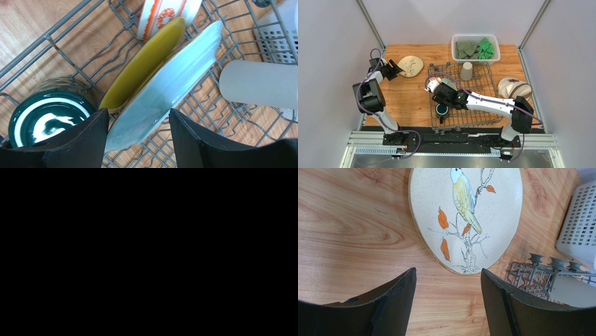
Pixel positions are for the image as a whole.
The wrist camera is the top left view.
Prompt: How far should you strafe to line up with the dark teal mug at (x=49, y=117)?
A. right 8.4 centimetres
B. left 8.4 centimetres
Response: B

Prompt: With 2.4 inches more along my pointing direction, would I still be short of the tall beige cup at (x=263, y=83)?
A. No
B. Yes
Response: B

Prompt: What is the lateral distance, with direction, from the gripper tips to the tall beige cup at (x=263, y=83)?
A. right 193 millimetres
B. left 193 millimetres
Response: A

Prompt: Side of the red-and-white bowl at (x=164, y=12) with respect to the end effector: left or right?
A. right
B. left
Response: A

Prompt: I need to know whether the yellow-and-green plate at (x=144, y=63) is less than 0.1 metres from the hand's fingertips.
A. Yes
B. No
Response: A

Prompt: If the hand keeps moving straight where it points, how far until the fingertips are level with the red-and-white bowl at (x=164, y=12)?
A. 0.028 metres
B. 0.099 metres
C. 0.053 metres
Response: B

